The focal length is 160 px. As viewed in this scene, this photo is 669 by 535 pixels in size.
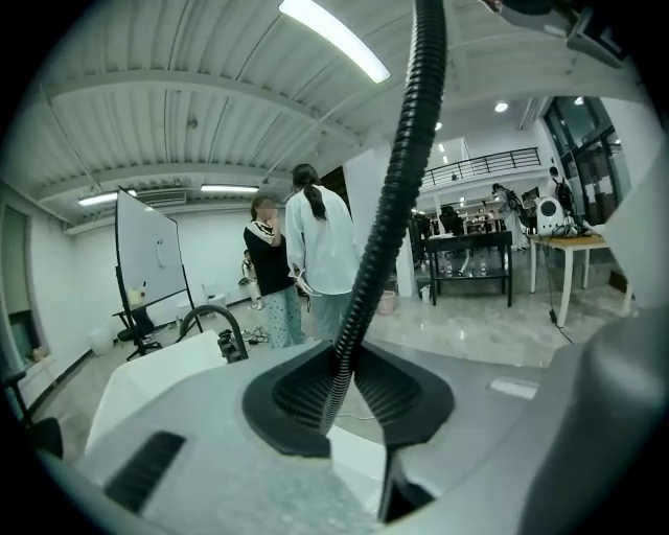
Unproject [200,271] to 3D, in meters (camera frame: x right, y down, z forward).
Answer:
(-3.265, 0.143, 3.039)

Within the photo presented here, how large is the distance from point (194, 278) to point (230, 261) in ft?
3.159

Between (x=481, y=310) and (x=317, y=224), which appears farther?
(x=481, y=310)

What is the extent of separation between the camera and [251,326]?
7.269 ft

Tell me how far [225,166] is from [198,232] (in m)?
1.844

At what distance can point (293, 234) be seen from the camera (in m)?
0.953

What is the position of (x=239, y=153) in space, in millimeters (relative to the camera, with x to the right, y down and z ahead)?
(-1686, -1928, 2112)

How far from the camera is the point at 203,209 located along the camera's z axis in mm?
2869

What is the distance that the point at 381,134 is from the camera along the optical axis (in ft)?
6.864

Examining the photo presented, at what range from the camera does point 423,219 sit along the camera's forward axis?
3.623 m

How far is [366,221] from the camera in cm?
294.8

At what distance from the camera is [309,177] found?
41.21 inches

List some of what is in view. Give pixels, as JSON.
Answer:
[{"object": "ribbed black hose", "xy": [393, 199]}]

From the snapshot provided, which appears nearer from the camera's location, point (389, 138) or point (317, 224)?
point (317, 224)

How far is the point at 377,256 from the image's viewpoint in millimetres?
73

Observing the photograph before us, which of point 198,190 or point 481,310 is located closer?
point 481,310

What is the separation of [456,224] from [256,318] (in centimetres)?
450.1

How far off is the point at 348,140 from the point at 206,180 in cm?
289.6
